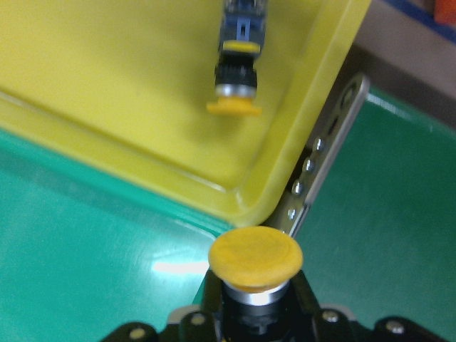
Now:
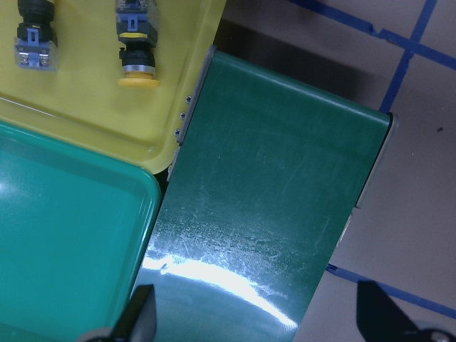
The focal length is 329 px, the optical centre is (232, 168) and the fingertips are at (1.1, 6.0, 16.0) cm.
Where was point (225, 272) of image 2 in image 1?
out of view
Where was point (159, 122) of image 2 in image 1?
[242, 158]
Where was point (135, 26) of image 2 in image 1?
[246, 33]
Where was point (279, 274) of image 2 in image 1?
out of view
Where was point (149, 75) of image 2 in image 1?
[249, 99]
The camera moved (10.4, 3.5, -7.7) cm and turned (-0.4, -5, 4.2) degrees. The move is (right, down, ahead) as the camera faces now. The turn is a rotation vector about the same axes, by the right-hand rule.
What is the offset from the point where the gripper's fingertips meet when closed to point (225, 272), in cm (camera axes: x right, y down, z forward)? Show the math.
In image 1: out of view, so can't triangulate
Estimated depth ≈ 28.6 cm
Right of the camera = (x - centre x) * depth / focal length = (225 - 232) * 28.6 / 329 = -0.6 cm
Down from the camera = (y - centre y) * depth / focal length = (272 - 168) * 28.6 / 329 = 9.0 cm
From the fingertips = (right, down, depth) - fingertips = (-0.6, 9.0, 28.6) - (1.1, 6.0, 16.0) = (-1.7, 3.0, 12.6) cm
Between the fingers? no
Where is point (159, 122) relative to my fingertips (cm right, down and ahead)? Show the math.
In image 1: (242, 158)
Lens distortion: small
Without the rotation = (242, 158) rotated by (0.4, 5, -4.2) degrees = (270, 154)
Shift in x = 270 - 159 = 111 px
Pixels from centre = 270 - 232 = 38 px
Depth = (focal length * move right - pixels from centre * move ahead) / shift = (329 * 10.4 - 38 * (-7.7)) / 111 = (3421.6 - (-292.6)) / 111 = 3714.2 / 111 = 33.5 cm
Right of the camera = (x - centre x) * depth / focal length = (159 - 232) * 33.5 / 329 = -7.4 cm
Down from the camera = (y - centre y) * depth / focal length = (122 - 168) * 33.5 / 329 = -4.7 cm
From the fingertips = (right, down, depth) - fingertips = (-7.4, -4.7, 33.5) - (1.1, 6.0, 16.0) = (-8.5, -10.7, 17.5) cm
Between the fingers? no
